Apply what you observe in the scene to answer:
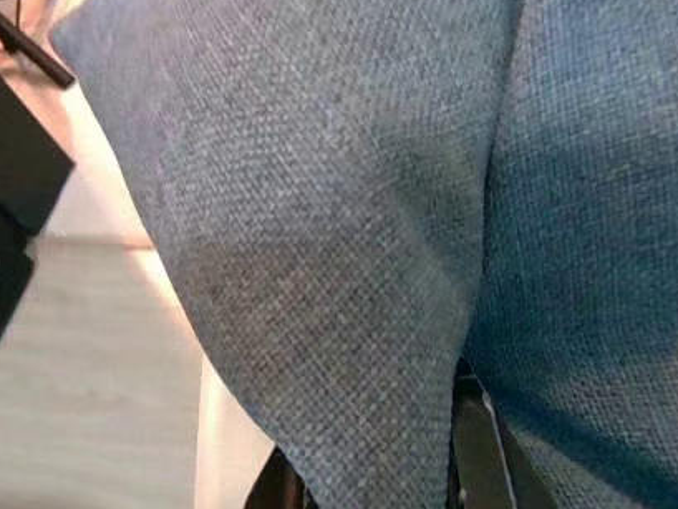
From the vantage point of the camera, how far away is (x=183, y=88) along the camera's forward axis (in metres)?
0.09

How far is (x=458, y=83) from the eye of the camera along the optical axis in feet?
0.28

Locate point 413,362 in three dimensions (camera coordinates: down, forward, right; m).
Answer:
(0.012, 0.071, 0.008)

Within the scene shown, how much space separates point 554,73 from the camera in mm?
92

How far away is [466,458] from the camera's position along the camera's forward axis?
0.07 metres

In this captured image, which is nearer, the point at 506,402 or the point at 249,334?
the point at 249,334

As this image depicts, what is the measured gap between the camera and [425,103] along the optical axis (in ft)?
0.28

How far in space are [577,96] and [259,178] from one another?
44 mm

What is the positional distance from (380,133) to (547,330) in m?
0.04

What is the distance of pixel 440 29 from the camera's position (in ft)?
0.29

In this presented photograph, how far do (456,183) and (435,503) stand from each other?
3.9 centimetres

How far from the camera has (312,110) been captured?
80mm

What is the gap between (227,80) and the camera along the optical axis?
0.284 feet

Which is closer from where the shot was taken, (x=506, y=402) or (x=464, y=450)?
(x=464, y=450)

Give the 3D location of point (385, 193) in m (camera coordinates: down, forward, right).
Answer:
(-0.007, 0.078, 0.005)

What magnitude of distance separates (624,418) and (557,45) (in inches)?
2.04

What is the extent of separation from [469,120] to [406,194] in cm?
1.6

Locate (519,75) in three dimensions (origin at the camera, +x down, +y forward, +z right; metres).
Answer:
(-0.024, 0.093, 0.025)

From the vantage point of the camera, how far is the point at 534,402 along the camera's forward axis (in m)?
0.10

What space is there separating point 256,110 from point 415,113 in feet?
0.06
